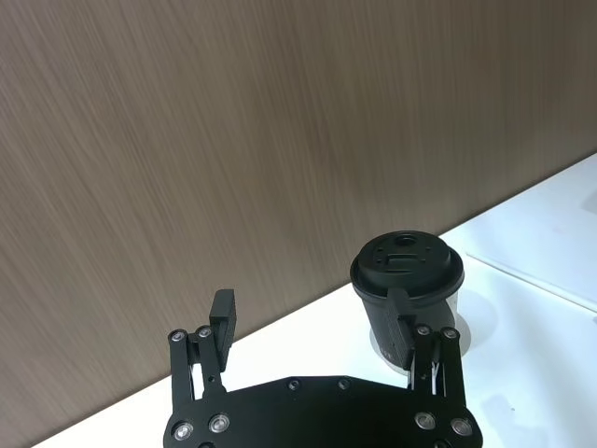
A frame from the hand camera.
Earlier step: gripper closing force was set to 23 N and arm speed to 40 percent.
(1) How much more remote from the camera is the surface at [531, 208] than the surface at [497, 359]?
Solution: approximately 20.0cm
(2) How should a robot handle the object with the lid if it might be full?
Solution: Grip gently and keep it upright
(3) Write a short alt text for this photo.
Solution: Black gripper beside a lidded takeaway cup
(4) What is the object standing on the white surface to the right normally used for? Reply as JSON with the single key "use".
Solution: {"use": "holding a hot drink such as coffee"}
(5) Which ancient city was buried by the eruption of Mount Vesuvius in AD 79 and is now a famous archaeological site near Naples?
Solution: The city was Pompeii.
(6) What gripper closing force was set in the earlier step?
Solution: The gripper closing force was set to 23 N.
